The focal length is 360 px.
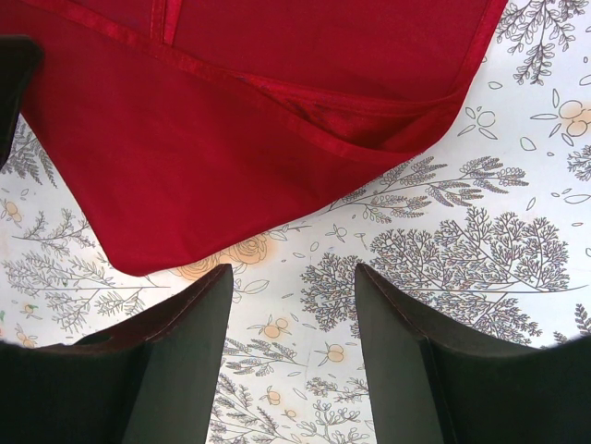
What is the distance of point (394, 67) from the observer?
181 mm

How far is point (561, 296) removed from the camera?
0.666 feet

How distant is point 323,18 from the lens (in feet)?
0.59

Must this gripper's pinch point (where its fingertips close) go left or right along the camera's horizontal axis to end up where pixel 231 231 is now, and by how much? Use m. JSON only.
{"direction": "left", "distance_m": 0.041}

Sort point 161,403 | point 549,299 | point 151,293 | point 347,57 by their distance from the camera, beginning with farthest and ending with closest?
point 151,293
point 549,299
point 347,57
point 161,403

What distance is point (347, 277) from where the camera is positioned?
0.23 m

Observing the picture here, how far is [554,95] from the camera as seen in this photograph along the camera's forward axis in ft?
0.56

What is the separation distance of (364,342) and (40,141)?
0.780 feet

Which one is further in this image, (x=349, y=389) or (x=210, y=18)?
(x=349, y=389)

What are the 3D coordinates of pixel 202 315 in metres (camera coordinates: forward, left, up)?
(0.103, 0.026, -0.025)

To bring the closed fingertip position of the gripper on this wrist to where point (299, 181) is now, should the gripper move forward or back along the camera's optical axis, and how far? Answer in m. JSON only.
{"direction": "forward", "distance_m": 0.063}

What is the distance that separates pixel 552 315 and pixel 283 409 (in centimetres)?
19.7

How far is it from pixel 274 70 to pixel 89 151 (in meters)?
0.13

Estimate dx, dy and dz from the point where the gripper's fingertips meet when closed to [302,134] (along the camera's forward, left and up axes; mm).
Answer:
(53, -5, 70)

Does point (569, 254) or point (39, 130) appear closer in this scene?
point (569, 254)

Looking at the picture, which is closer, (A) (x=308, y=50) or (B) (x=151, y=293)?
(A) (x=308, y=50)

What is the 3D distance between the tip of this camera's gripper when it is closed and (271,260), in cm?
9.1

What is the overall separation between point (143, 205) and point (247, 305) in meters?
0.10

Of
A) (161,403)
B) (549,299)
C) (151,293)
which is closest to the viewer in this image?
(161,403)

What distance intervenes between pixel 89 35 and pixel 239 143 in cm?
10.8

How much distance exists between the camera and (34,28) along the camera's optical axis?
0.699 feet

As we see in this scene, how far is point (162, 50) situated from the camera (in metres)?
0.20

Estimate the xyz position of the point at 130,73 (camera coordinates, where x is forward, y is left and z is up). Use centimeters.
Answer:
(21.3, 9.8, 9.0)

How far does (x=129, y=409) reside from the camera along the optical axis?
6.1cm

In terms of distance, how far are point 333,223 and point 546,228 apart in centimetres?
11.5

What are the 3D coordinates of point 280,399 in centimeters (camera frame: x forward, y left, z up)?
(27.9, 1.2, -13.4)

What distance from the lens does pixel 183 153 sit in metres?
0.22
